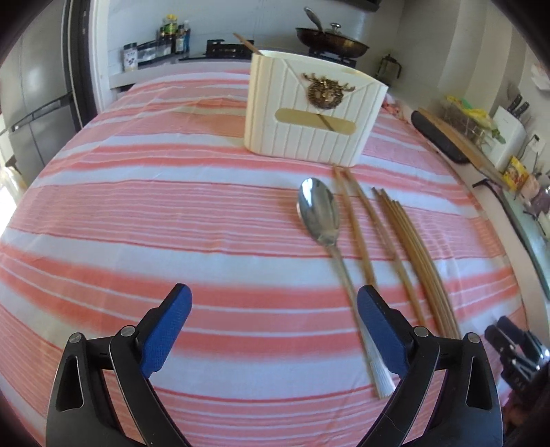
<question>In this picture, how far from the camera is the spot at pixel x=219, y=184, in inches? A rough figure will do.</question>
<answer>8 in.</answer>
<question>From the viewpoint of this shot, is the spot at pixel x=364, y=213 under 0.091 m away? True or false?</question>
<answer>False.</answer>
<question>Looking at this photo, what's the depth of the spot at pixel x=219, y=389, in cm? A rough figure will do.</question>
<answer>10 cm.</answer>
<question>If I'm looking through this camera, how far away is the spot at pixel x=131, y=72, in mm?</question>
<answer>448 mm.</answer>
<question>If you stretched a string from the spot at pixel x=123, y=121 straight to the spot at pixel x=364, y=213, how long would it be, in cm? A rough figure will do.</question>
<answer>43 cm.</answer>
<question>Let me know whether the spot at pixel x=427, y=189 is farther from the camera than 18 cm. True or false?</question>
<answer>True.</answer>
